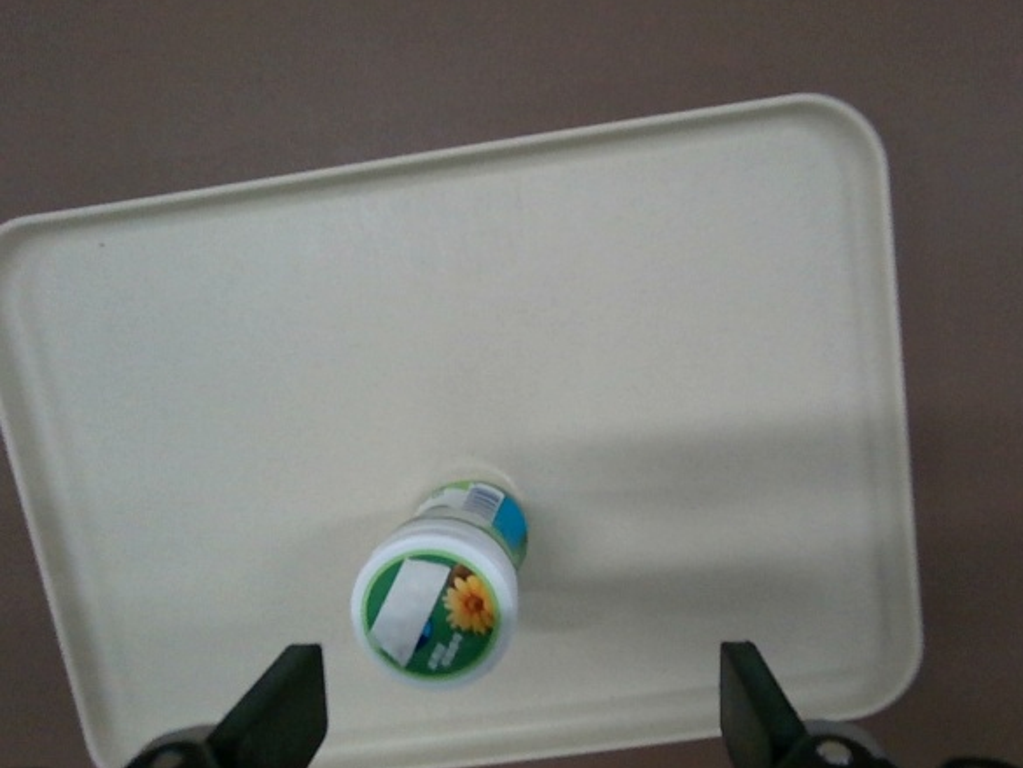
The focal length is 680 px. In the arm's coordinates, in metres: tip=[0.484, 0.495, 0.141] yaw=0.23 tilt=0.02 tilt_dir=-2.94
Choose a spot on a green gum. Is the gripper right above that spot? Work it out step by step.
Green gum: pixel (438, 599)
Where the gripper would land: (555, 493)
Error right in the picture ≈ -0.035 m
Error up in the picture ≈ -0.015 m
Picture right, in the arm's axes = (cos(yaw), sin(yaw)) = (cos(0.23), sin(0.23)) = (0.974, 0.228)
Picture up, in the arm's axes = (-sin(yaw), cos(yaw)) = (-0.228, 0.974)
Move = error right × picture right + error up × picture up = -0.035 × (0.974, 0.228) + (-0.015) × (-0.228, 0.974) = (-0.031, -0.023) m
Target = tip + move = (0.484, 0.495) + (-0.031, -0.023) = (0.453, 0.472) m
Distance to move = √((-0.031)² + (-0.023)²) = 0.039 m
Lined up (within 0.02 m)? 0.039 ≥ 0.02, so no
